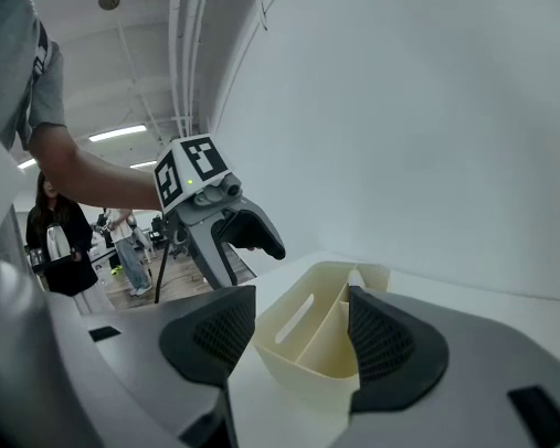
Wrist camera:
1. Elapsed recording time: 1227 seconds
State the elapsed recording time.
1227 seconds
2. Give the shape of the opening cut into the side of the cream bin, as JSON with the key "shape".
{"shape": "elongated slot"}
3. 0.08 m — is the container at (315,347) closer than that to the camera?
No
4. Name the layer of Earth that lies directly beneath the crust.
The mantle
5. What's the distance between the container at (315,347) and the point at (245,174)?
1.429 m
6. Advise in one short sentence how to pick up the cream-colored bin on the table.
Grip it gently by the rim or the slot in its side and keep it level.
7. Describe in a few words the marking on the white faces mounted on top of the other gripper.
Black and white square fiducial markers
